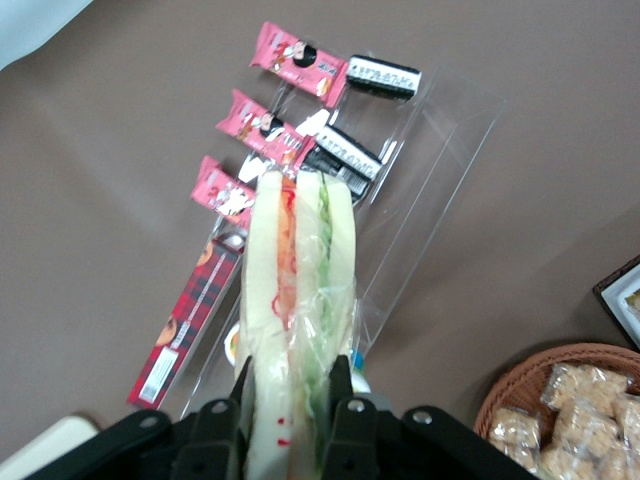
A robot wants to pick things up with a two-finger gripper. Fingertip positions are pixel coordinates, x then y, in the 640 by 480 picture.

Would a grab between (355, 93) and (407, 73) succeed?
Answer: No

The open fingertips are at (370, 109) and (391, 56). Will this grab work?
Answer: Yes

